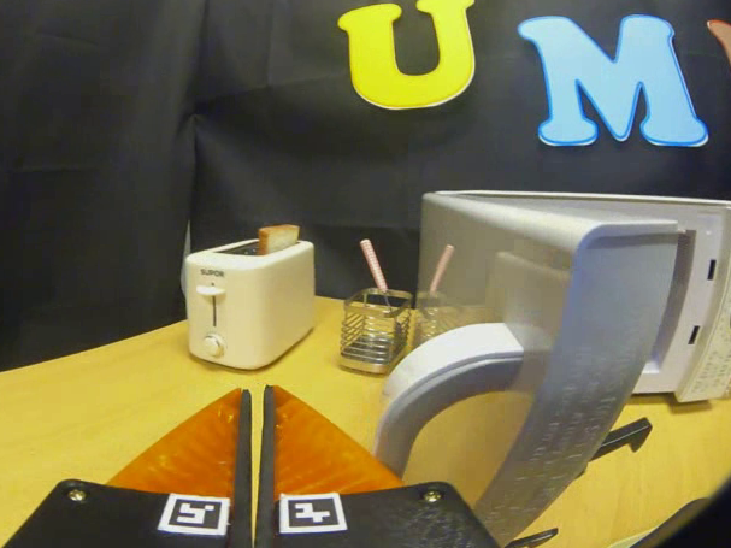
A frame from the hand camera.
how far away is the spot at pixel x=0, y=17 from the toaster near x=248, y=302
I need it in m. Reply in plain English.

My estimate is 0.821 m.

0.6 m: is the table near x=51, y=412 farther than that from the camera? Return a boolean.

False

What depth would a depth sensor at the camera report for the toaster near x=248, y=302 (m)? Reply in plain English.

Close to 0.458 m.

